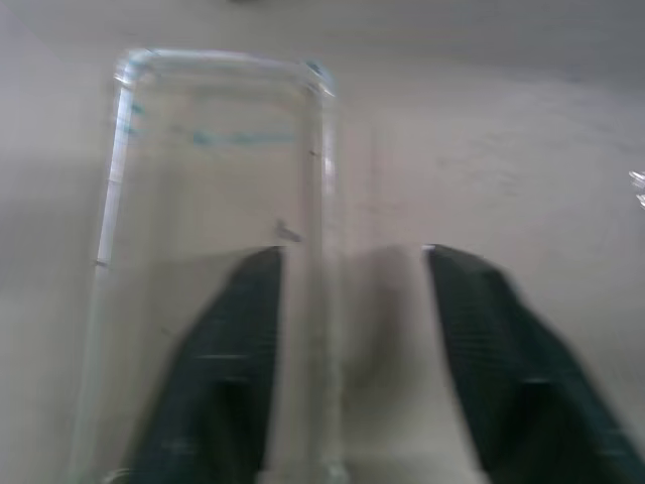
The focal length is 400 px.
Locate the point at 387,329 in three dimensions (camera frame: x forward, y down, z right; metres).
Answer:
(0.107, 0.023, 0.017)

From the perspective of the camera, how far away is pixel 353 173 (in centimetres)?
11.8

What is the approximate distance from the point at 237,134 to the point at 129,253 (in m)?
0.045

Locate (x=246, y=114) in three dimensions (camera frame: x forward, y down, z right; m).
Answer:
(0.118, -0.038, -0.023)

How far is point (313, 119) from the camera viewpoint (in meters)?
0.120

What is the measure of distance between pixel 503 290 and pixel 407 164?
5.5 cm

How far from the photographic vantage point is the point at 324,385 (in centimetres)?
10.1

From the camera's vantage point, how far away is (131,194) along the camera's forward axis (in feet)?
0.354

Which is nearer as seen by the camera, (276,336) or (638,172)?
(276,336)

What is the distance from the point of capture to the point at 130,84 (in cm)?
11.5

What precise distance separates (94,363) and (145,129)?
6.4cm

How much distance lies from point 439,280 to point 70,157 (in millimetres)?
105

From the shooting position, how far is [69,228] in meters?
0.103

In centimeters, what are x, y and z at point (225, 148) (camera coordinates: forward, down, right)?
(11.5, -2.7, -2.8)

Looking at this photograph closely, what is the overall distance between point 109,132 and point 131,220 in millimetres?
27

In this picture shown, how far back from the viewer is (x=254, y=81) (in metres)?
0.120

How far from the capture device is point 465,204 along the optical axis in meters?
0.120

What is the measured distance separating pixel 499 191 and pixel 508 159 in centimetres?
1.2

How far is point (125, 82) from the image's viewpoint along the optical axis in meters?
0.115
